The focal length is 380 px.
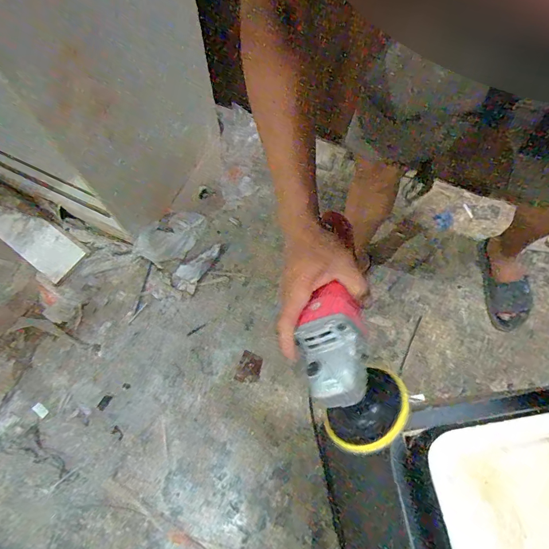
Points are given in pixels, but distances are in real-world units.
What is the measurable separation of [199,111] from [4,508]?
1.134m

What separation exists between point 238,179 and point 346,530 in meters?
0.977

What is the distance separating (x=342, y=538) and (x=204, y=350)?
549 millimetres

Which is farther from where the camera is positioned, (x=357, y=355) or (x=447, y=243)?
(x=447, y=243)

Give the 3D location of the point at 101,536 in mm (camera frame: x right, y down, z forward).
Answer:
(-399, 601, 880)

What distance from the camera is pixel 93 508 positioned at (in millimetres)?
900

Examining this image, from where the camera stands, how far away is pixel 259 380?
100.8cm

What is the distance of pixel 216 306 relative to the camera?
1.077 metres

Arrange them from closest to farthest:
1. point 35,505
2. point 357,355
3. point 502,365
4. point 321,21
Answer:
point 357,355
point 321,21
point 35,505
point 502,365

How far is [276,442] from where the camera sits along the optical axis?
95.3 centimetres

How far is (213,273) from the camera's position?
1092 millimetres

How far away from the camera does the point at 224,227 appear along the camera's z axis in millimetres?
1136

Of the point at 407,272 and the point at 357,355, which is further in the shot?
the point at 407,272

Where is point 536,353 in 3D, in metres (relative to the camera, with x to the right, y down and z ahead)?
(0.701, 0.213, 1.026)

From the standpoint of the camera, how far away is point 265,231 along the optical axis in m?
1.125

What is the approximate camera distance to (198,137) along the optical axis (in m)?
1.156

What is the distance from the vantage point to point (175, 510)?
891 millimetres

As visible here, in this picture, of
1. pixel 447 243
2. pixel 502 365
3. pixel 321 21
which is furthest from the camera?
pixel 447 243

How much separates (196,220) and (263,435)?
62.4 centimetres

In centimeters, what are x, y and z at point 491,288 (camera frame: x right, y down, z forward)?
(60.9, 3.9, 107.2)

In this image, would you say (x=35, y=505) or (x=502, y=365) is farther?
(x=502, y=365)

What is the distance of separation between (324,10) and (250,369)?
81.4 cm

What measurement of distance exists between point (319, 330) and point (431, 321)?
0.790m
